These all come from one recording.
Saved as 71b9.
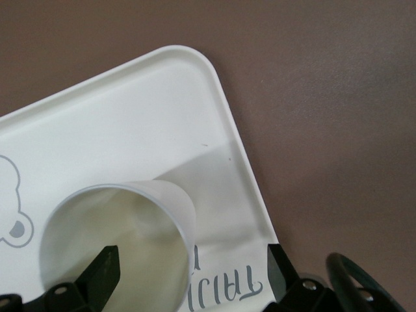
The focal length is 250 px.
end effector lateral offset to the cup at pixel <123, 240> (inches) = 2.1 to the left
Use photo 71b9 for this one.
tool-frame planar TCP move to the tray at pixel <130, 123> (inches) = 2.0 to the left and 3.2 up
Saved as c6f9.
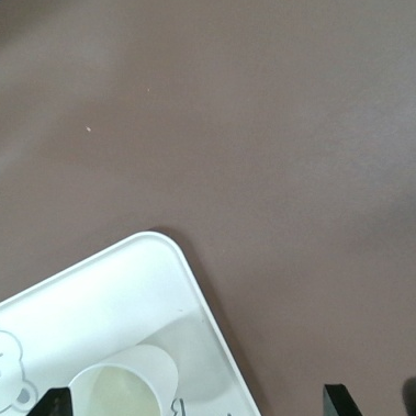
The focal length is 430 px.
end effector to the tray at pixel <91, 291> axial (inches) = 8.7
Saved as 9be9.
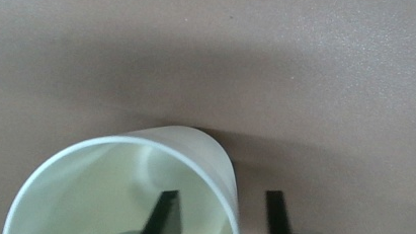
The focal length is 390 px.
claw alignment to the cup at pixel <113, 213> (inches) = 2.0 to the left and 0.4 down
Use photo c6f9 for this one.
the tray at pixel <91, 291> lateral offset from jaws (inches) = 4.3 to the left
